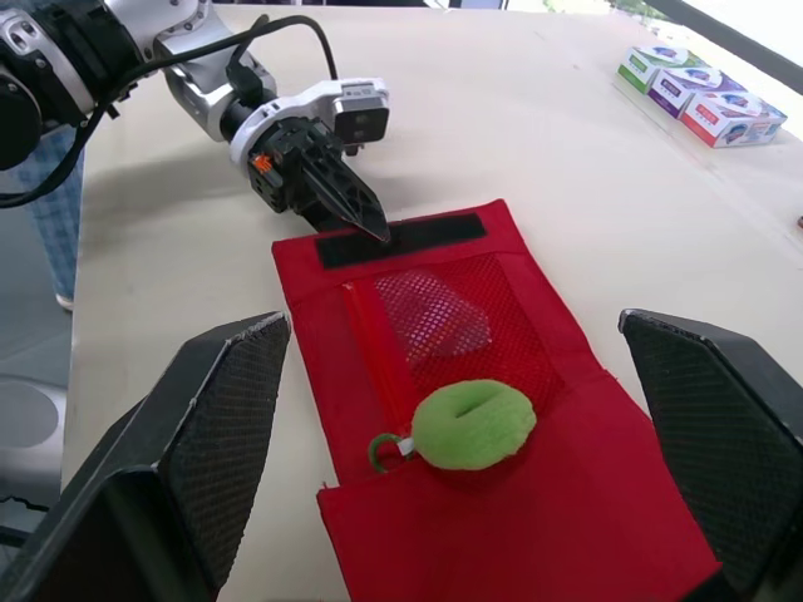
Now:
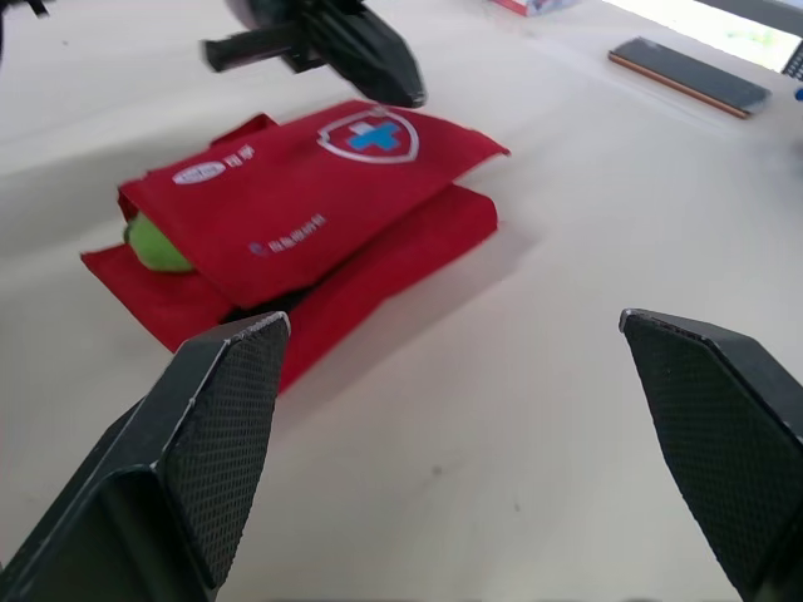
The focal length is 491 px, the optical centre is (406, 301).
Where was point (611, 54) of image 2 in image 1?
[801, 219]
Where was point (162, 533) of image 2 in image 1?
on the gripper
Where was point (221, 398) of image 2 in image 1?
on the gripper
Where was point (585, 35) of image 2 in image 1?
[773, 185]
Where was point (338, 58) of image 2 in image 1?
moved
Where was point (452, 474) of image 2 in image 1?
out of view
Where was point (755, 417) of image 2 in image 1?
on the gripper
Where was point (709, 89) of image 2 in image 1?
out of view
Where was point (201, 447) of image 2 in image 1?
on the gripper
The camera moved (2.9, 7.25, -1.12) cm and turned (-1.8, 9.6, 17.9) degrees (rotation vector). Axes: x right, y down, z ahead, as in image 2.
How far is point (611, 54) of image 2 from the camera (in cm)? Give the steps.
In image 1: (801, 219)
Lens distortion: small
Without the rotation = (801, 219) rotated by (1.8, -9.6, -17.9) degrees = (644, 118)
Shift in y = 118 − 54 = 64 px
Pixels from centre = 118 − 301 = -183 px
Depth = (focal length × move down − pixels from centre × move ahead) ÷ shift = (491 × 7.25 − (-183) × (-1.12)) ÷ 64 = (3559.75 − 204.96) ÷ 64 = 3354.79 ÷ 64 = 52.4 cm
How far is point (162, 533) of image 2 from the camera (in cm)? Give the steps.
In image 1: it moves with the camera, so can't triangulate
Depth ≈ 5.9 cm
